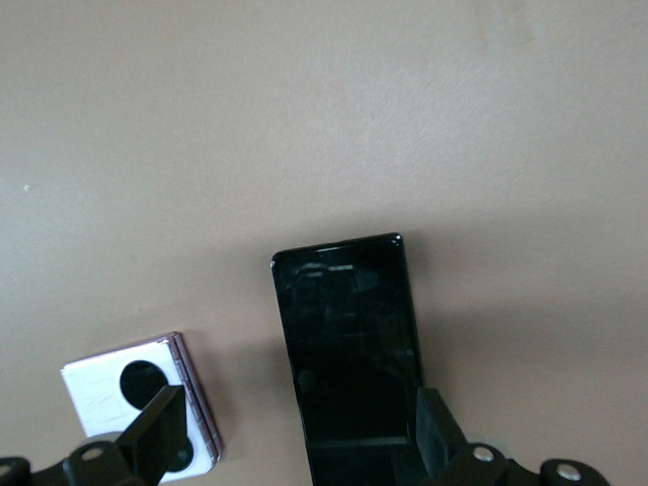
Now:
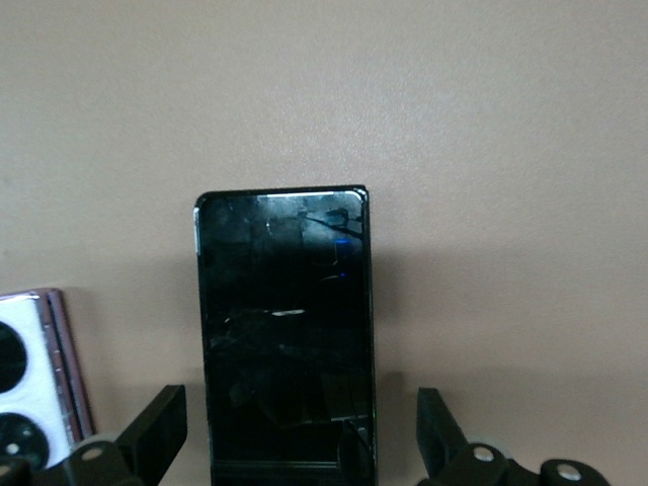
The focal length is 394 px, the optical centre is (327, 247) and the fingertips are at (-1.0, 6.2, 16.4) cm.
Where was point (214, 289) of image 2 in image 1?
[293, 323]
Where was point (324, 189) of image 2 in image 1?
[367, 240]
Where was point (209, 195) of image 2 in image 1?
[280, 254]
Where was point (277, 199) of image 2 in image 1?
[333, 251]
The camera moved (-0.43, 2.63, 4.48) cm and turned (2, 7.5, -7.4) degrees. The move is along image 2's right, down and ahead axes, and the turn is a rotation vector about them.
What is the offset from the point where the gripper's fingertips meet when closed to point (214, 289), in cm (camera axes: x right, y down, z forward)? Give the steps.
In image 1: (293, 323)
Lens distortion: small
Without the rotation = (293, 323) rotated by (-2, -7.5, 7.4) degrees = (229, 331)
Disparity in y = 331 − 289 = 42 px
Pixels from centre = 331 − 247 = 84 px
Depth = (focal length × move down − pixels from centre × move ahead) / disparity = (394 × 2.63 − 84 × 4.48) / 42 = (1036.22 − 376.32) / 42 = 659.9 / 42 = 15.7 cm
Right of the camera = (x − centre x) × depth / focal length = (214 − 327) × 15.7 / 394 = -4.5 cm
Down from the camera = (y − centre y) × depth / focal length = (289 − 247) × 15.7 / 394 = 1.7 cm
Offset = (right, down, depth) − fingertips = (-4.5, 1.7, 15.7) − (-1.0, 6.2, 16.4) = (-3.5, -4.5, -0.7) cm
Between the fingers? no
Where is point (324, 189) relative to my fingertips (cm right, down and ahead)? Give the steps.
In image 1: (367, 240)
Lens distortion: small
Without the rotation = (367, 240) rotated by (-2, -7.5, 7.4) degrees = (315, 256)
Disparity in y = 256 − 189 = 67 px
Pixels from centre = 256 − 247 = 9 px
Depth = (focal length × move down − pixels from centre × move ahead) / disparity = (394 × 2.63 − 9 × 4.48) / 67 = (1036.22 − 40.32) / 67 = 995.9 / 67 = 14.9 cm
Right of the camera = (x − centre x) × depth / focal length = (324 − 327) × 14.9 / 394 = -0.1 cm
Down from the camera = (y − centre y) × depth / focal length = (189 − 247) × 14.9 / 394 = -2.2 cm
Offset = (right, down, depth) − fingertips = (-0.1, -2.2, 14.9) − (-1.0, 6.2, 16.4) = (0.9, -8.4, -1.5) cm
Between the fingers? no
